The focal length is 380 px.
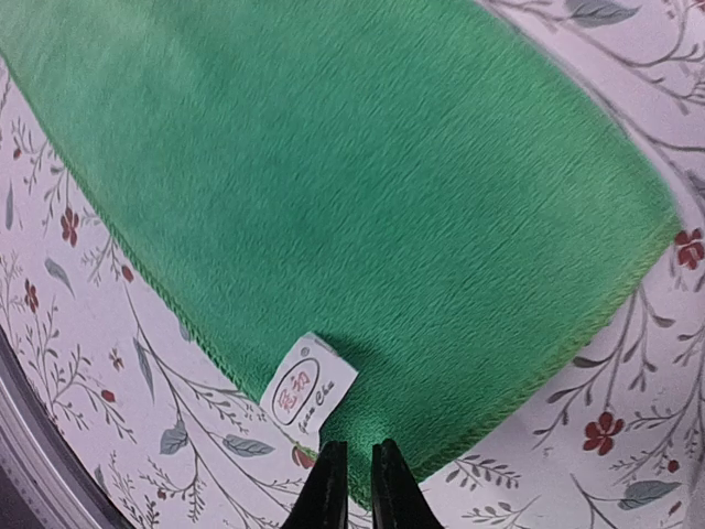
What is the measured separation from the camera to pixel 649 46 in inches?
3.57

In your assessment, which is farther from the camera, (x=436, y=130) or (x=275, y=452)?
(x=275, y=452)

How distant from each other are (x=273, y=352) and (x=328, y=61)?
0.321 feet

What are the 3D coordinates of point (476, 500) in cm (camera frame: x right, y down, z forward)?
(4.8, 9.5, 12.3)

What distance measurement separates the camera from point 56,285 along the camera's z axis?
0.508 ft

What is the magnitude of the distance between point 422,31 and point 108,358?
0.627ft

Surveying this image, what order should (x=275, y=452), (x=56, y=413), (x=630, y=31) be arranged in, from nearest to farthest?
(x=630, y=31), (x=275, y=452), (x=56, y=413)

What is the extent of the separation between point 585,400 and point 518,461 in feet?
0.110

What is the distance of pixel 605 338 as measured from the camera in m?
0.107

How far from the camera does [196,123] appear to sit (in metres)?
0.121

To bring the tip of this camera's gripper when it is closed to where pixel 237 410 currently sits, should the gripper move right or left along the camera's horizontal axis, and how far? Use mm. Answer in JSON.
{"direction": "left", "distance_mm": 48}

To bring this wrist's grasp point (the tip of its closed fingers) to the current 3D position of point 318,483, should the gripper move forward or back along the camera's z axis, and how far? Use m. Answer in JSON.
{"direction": "back", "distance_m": 0.023}

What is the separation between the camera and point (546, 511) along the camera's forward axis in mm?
117

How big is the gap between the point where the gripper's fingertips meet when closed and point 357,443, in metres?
0.029

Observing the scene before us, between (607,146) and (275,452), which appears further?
(275,452)

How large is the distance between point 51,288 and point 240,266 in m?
0.131

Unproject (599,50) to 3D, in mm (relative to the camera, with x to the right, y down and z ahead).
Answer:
(84, -73, 96)

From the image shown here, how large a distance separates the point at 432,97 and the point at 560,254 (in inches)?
2.38

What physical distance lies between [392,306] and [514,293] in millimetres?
37

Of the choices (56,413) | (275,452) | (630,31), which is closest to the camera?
(630,31)

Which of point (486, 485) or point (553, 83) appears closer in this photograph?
point (553, 83)

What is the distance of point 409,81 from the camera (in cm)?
10.5

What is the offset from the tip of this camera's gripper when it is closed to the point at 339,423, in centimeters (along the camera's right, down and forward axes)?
(-0.6, 0.3, 2.8)

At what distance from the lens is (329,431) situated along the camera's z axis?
0.403 feet

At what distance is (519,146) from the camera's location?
3.94 inches

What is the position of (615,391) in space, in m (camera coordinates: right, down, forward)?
(0.094, 0.047, 0.108)

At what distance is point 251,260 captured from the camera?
12.1cm
